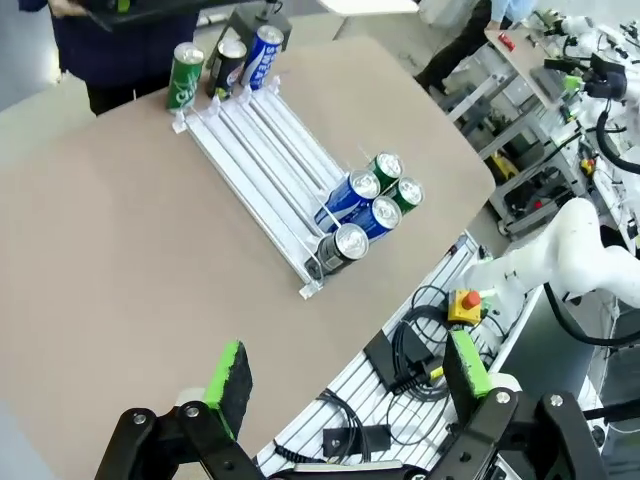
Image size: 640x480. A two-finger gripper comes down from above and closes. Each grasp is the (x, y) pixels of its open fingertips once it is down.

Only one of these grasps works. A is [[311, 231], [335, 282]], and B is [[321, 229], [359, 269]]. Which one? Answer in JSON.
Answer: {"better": "B", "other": "slips"}

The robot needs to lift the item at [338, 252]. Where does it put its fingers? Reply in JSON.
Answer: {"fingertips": [[331, 229], [350, 269]]}

